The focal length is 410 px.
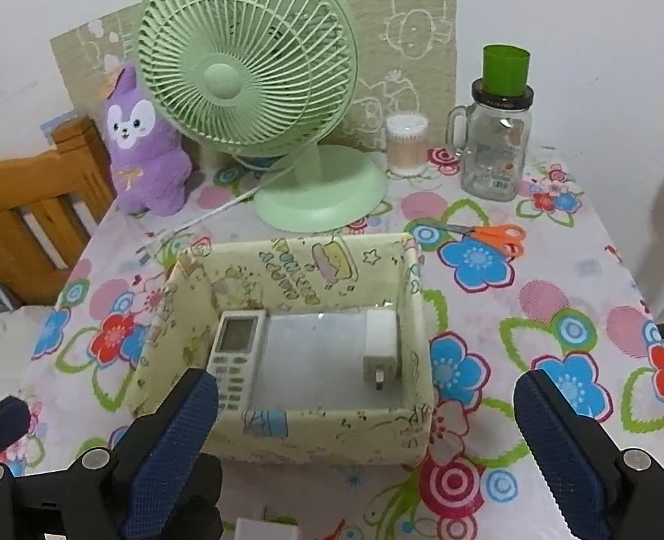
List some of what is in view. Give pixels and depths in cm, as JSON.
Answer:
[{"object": "white remote control", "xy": [236, 360], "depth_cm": 33.9}, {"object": "pale yellow fabric storage box", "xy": [329, 432], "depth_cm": 22.4}, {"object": "white charger plug", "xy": [383, 350], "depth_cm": 30.7}]

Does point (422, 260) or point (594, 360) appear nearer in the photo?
point (594, 360)

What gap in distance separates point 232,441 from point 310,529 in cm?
9.3

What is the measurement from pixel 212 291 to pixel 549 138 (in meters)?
0.544

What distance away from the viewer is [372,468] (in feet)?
0.937

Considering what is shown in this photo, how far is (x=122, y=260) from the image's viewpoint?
0.499 m

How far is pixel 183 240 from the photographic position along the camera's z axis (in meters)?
0.509

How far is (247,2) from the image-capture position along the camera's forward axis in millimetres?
256

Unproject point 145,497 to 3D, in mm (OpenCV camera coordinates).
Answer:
(-40, 47, 69)

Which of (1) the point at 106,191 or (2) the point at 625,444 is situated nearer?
(2) the point at 625,444

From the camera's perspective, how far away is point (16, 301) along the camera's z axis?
32.29 inches

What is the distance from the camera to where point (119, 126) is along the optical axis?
0.483m

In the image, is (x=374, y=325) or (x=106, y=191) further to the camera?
(x=106, y=191)

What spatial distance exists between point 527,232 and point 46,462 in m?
0.588

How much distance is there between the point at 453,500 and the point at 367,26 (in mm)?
531

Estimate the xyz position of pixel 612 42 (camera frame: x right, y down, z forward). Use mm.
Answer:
(406, -338, 424)

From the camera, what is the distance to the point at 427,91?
1.716 feet

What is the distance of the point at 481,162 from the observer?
17.27 inches
